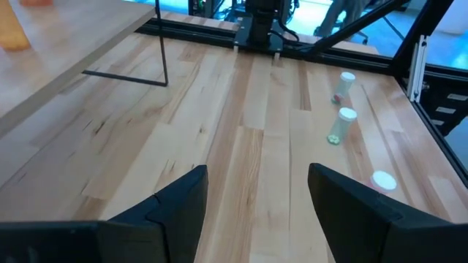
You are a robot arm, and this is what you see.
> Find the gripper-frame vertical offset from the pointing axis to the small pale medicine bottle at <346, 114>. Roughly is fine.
4 cm down
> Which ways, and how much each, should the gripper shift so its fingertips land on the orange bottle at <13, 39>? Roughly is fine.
23 cm left / 6 cm up / 15 cm forward
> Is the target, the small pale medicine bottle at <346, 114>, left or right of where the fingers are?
right
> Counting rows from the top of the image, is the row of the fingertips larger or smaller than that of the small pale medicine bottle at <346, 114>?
larger
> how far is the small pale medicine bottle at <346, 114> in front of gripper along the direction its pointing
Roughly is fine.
approximately 26 cm
